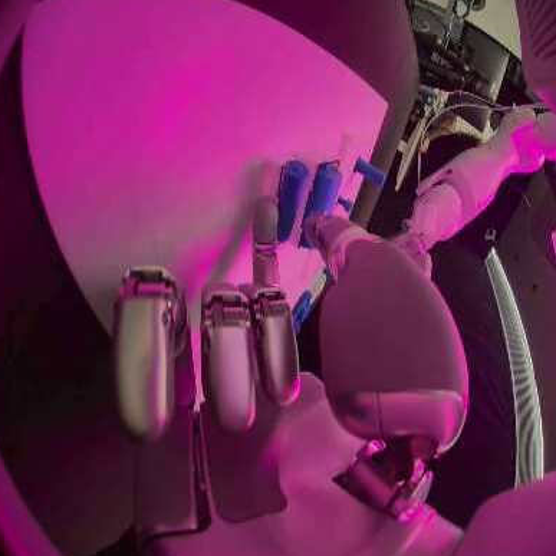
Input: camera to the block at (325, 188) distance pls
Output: 5.4 inches, roughly.
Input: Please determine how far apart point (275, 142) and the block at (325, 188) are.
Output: I'd say 1.9 inches.
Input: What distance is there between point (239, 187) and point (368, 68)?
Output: About 7.2 inches, straight-line.
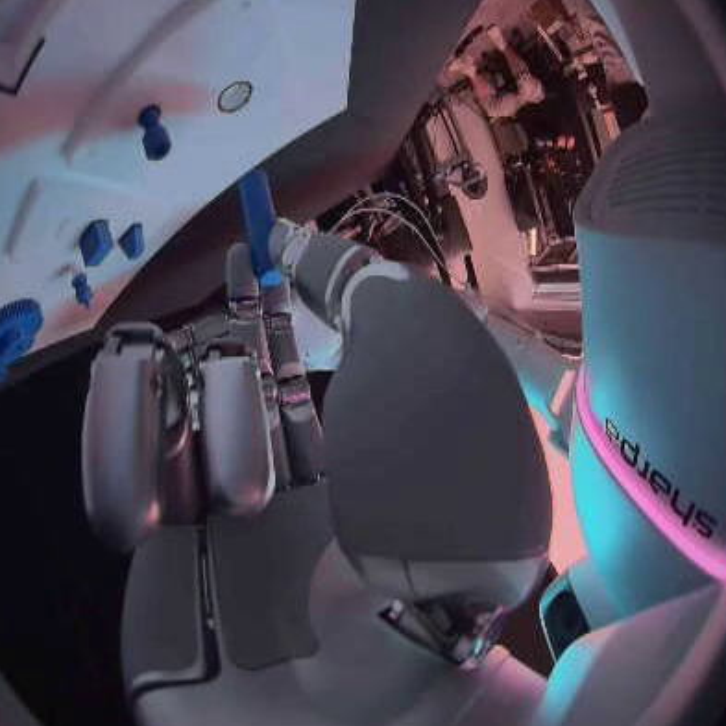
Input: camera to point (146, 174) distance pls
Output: 3.9 inches, roughly.
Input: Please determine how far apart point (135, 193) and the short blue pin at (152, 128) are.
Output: I'd say 2.5 inches.
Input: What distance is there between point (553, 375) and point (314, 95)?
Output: About 18.1 inches, straight-line.
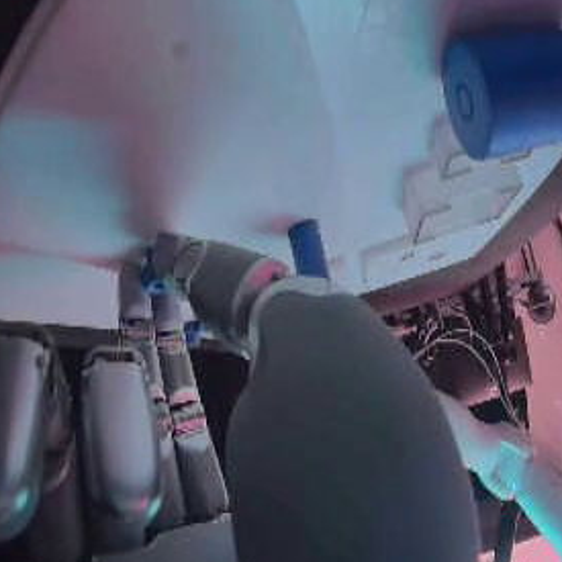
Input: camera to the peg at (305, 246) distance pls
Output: 5.4 inches, roughly.
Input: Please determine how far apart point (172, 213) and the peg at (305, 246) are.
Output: I'd say 2.6 inches.
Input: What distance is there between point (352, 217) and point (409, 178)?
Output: About 1.7 inches, straight-line.
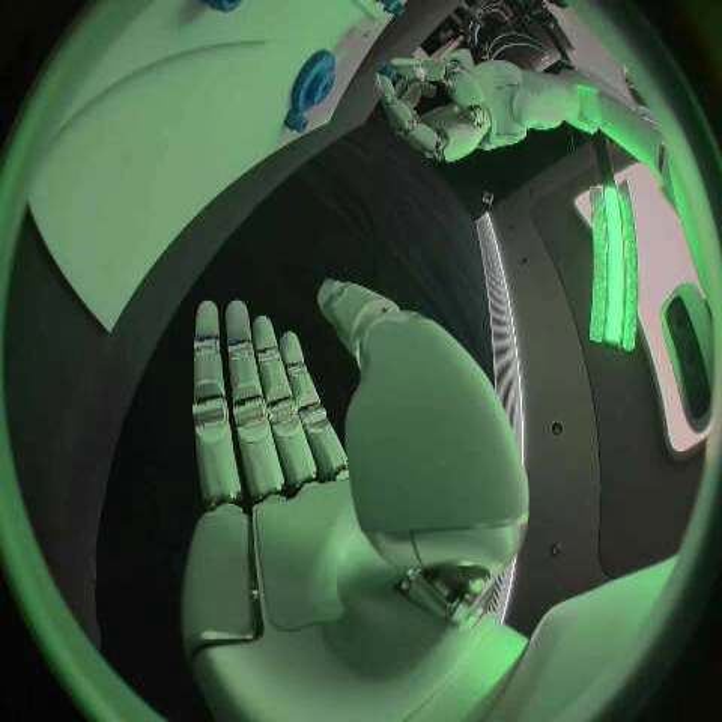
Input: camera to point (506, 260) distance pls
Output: 72.0 inches, roughly.
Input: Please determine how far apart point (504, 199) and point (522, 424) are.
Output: I'd say 96.5 inches.
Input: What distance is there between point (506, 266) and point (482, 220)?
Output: About 38.2 inches, straight-line.
